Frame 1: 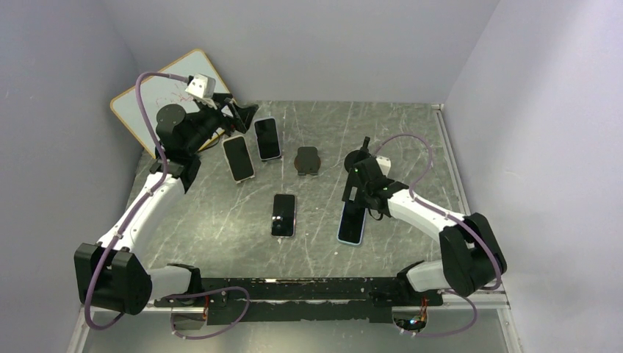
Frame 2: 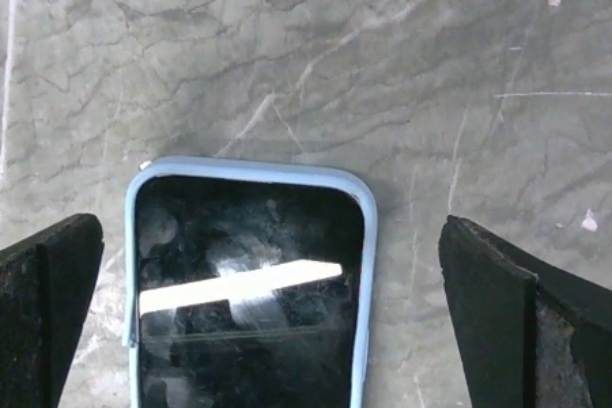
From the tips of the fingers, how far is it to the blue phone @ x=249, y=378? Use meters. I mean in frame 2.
0.069
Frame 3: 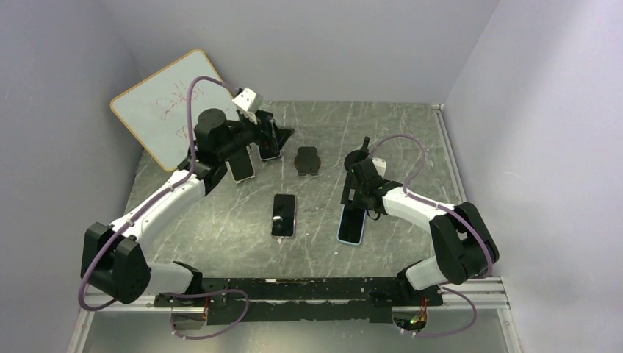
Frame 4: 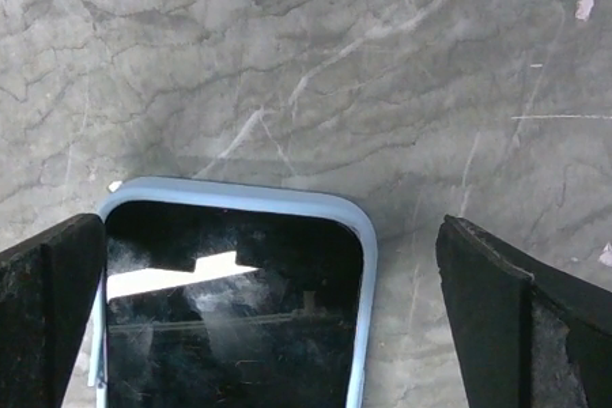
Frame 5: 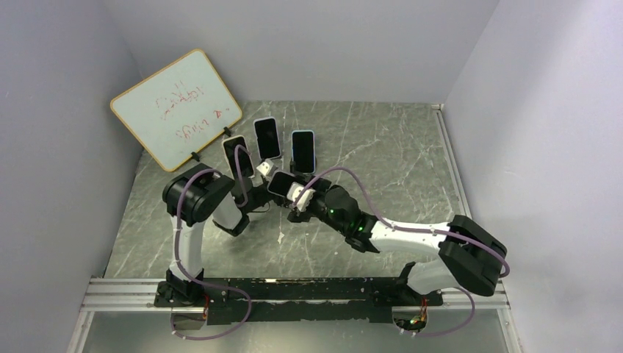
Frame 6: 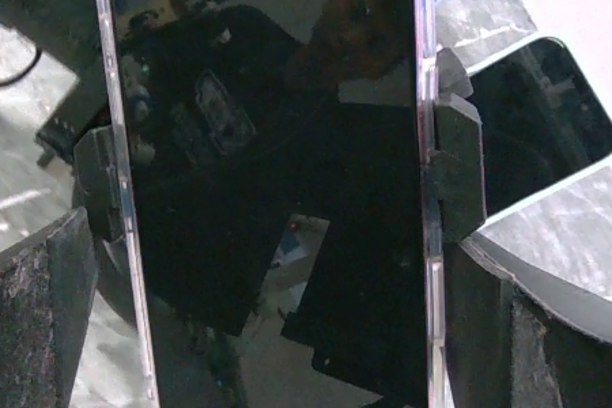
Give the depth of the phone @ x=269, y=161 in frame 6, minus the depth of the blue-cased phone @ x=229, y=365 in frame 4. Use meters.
-0.038
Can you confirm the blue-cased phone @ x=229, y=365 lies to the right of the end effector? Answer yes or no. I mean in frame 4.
no
